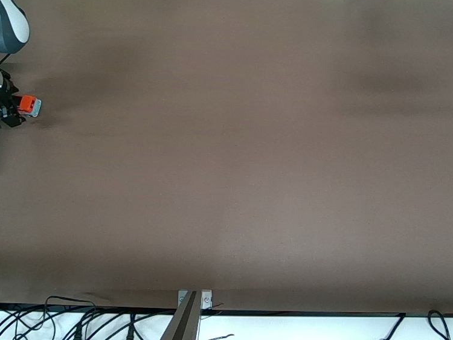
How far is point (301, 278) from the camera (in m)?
0.977
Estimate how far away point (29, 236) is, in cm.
100.4
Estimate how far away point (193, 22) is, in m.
1.209
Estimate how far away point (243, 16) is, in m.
1.211
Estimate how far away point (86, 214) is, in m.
1.026
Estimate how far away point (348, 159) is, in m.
1.069
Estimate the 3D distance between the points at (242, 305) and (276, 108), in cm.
52.4
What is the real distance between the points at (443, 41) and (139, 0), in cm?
93.5
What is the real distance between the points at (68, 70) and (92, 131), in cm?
20.7
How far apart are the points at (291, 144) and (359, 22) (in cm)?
45.4
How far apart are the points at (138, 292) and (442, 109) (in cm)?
96.6
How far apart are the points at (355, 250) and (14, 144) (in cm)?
94.4
